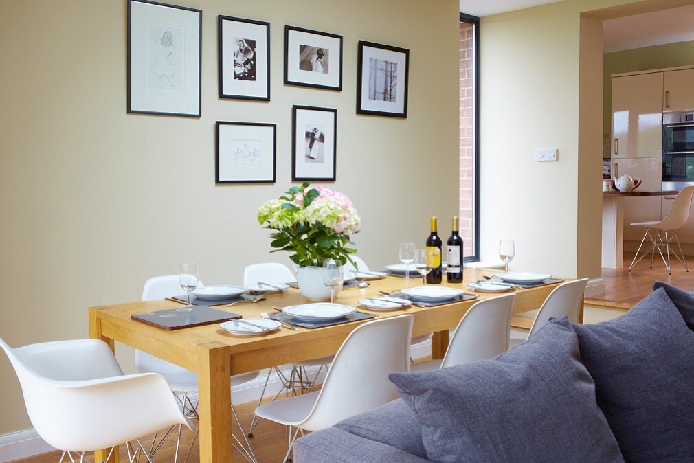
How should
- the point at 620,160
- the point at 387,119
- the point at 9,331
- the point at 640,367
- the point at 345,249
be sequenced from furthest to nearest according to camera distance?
1. the point at 620,160
2. the point at 387,119
3. the point at 9,331
4. the point at 345,249
5. the point at 640,367

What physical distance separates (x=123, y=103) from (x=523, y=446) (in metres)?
2.93

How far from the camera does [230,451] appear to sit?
213cm

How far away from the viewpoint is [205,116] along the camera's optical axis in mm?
3911

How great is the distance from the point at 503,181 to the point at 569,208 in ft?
2.20

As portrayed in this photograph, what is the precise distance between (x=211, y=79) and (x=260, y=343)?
2191 mm

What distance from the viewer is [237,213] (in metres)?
4.10

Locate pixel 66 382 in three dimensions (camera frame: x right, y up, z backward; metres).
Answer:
(-0.80, -0.43, -2.01)

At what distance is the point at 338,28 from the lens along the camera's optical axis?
454cm

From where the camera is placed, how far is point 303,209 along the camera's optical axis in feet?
8.74

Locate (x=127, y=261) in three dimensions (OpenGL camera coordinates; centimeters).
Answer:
(-114, -16, -365)

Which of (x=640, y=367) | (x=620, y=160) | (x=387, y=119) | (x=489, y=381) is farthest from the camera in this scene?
(x=620, y=160)

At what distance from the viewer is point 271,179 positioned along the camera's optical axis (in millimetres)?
4227

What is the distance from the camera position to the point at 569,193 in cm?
573

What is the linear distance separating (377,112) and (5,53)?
2378 millimetres

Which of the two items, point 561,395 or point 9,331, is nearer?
point 561,395

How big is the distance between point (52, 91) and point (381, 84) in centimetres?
223

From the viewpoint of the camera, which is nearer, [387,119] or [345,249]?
[345,249]

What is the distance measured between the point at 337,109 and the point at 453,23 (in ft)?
4.64

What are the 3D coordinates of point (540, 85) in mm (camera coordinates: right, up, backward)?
(1615, 1219, -5882)

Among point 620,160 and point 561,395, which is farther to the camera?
point 620,160

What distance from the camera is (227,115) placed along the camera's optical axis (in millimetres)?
3995

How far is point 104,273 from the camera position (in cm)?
357
